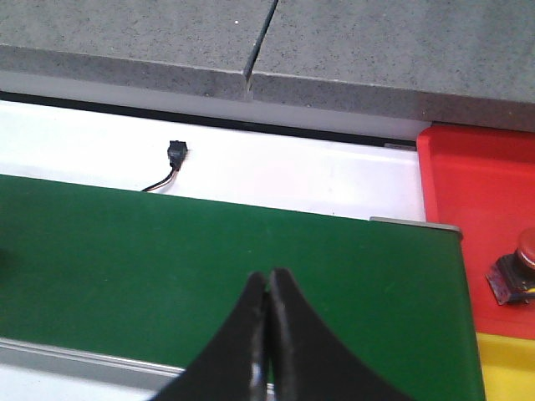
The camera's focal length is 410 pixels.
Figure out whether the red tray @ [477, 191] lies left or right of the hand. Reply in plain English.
For alignment with the red tray @ [477, 191], the direction of travel is right.
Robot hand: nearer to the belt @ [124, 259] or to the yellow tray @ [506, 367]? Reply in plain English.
Between the belt @ [124, 259] and the yellow tray @ [506, 367], the end effector is closest to the belt.
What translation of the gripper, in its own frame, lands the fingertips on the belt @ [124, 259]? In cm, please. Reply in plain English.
Using the gripper's own axes, the move from the fingertips to the belt @ [124, 259] is 12.0 cm to the left, 10.1 cm down and 20.0 cm forward.
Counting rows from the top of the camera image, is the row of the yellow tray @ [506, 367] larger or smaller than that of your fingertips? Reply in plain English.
The row number is larger for the yellow tray @ [506, 367].
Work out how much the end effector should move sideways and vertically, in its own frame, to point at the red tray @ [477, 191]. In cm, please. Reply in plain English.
To line the gripper up with the red tray @ [477, 191] in its own frame, it should move 23.8 cm to the right and 9.6 cm down.
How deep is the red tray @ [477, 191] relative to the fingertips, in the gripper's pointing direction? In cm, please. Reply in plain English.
The fingertips would draw even with the red tray @ [477, 191] after a forward move of 34.8 cm.
